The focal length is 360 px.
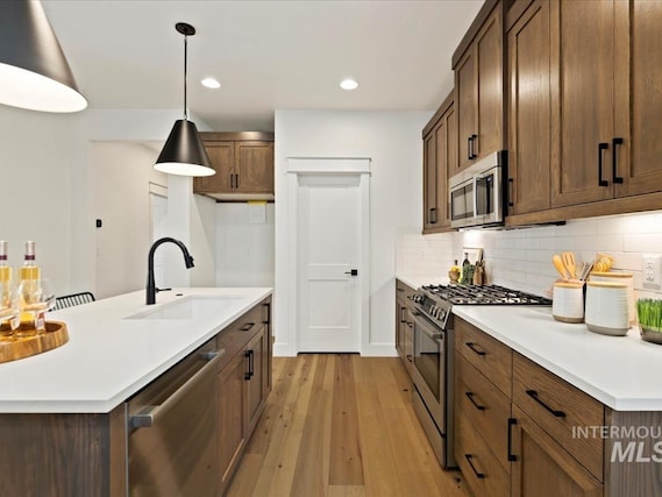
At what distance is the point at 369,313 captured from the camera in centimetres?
403

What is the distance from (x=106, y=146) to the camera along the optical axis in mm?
4423

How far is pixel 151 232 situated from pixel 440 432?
4984 mm

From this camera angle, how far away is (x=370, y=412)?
2.68 m

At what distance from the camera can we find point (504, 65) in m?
1.87

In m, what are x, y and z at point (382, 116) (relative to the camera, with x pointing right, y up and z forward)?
(0.58, 1.47, 3.99)

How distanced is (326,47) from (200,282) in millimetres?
3036

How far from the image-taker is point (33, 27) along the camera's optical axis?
1055 mm

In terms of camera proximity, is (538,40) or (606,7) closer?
(606,7)

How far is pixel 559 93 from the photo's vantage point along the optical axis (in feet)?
4.74

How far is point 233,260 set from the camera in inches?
189

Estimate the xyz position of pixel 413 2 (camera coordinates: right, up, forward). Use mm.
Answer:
(521, 1542, 2231)

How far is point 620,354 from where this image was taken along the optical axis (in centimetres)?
105

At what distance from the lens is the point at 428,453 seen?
2.15 metres

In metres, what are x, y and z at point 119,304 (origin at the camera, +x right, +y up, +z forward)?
(-1.21, -0.32, 2.09)

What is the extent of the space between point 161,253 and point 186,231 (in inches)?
50.2

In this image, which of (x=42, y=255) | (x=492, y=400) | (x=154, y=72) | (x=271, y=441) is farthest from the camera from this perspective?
(x=42, y=255)

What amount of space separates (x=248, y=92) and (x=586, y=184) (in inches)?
125

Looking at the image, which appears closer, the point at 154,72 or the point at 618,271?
the point at 618,271

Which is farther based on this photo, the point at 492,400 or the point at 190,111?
the point at 190,111

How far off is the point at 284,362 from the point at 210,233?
1943 mm

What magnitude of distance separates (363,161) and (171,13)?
2.21m

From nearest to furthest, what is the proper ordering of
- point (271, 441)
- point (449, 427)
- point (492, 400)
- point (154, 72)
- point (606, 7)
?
point (606, 7) → point (492, 400) → point (449, 427) → point (271, 441) → point (154, 72)
